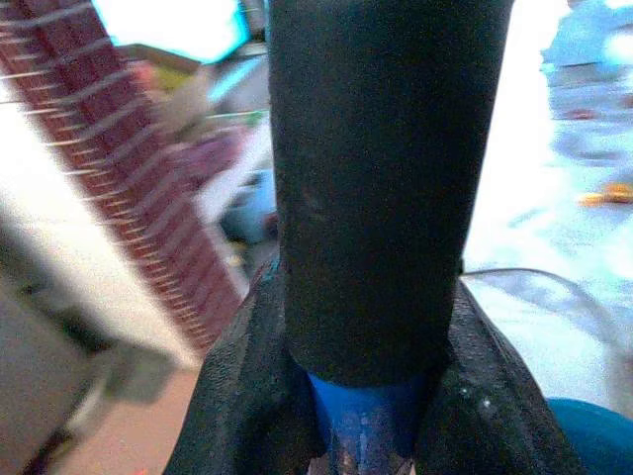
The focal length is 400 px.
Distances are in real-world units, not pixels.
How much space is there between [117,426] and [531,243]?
1.098m

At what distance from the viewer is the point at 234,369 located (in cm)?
6.0

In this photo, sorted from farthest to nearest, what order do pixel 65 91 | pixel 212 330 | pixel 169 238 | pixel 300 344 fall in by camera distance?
pixel 212 330, pixel 169 238, pixel 65 91, pixel 300 344

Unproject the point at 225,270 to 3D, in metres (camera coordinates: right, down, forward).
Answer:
(-0.203, 0.083, 0.896)

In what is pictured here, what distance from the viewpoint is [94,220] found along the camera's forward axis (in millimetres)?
648

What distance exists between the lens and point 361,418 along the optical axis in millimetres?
61

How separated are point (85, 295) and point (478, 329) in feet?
3.266

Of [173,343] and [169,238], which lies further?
[173,343]

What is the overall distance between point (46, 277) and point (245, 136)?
1.809 ft

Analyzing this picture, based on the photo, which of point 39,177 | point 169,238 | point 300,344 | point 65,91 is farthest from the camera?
point 169,238

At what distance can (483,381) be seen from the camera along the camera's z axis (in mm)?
59

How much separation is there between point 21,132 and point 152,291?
334 millimetres

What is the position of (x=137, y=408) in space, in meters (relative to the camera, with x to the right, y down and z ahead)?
(-0.411, 0.404, 0.925)

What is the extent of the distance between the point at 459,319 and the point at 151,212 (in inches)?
26.89

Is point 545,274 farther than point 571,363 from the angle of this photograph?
Yes

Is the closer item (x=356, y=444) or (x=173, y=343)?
(x=356, y=444)

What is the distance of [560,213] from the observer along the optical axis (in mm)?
1098

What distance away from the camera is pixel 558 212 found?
3.617 ft

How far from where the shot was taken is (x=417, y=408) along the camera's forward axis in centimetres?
6.4

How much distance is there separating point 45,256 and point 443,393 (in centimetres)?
96.6

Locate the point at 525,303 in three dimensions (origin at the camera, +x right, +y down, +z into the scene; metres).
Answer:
(0.482, 0.161, 0.920)

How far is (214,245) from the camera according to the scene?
2.831ft

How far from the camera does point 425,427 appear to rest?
65mm
